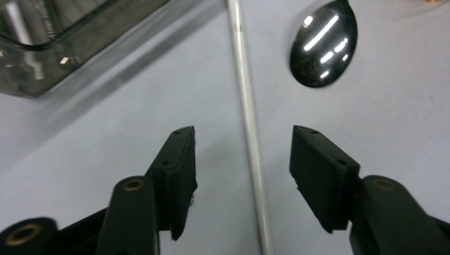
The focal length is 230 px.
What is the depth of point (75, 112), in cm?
14.1
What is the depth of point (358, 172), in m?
0.069
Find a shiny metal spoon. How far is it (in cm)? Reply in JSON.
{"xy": [323, 48], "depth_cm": 14.5}
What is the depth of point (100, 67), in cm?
14.2
